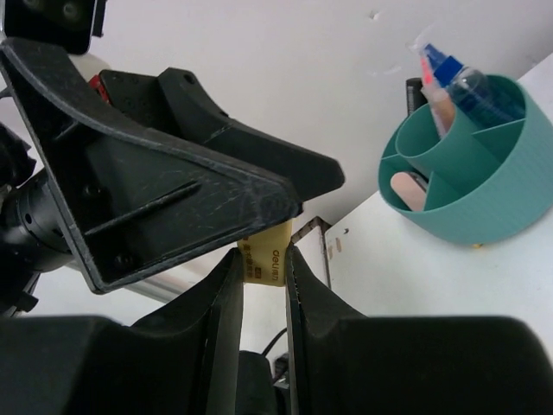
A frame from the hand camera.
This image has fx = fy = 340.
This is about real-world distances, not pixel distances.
| distance the spot at column 335, row 147 to the spot at column 79, row 58 | 0.38 meters |
| depth at the spot at column 361, row 295 | 0.44 meters |
| the spot at column 516, row 75 depth estimate | 0.42 meters |
| front-most of the spot at column 79, row 58, the spot at column 423, row 220 | The spot at column 79, row 58 |
| closer to camera (the spot at column 275, row 49 vs the spot at column 128, row 302) | The spot at column 275, row 49 |
